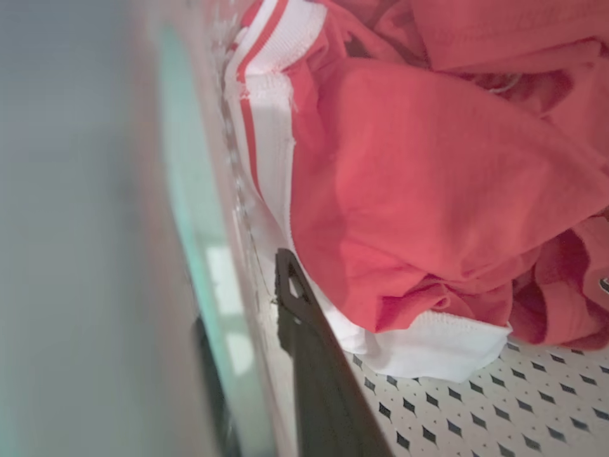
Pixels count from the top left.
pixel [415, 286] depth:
17 centimeters
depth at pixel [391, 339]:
18 centimeters
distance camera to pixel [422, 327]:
18 centimeters
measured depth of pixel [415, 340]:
19 centimeters
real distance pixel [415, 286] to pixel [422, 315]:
2 centimeters
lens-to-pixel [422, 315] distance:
18 centimeters
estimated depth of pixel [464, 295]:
19 centimeters
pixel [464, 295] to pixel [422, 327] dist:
3 centimeters
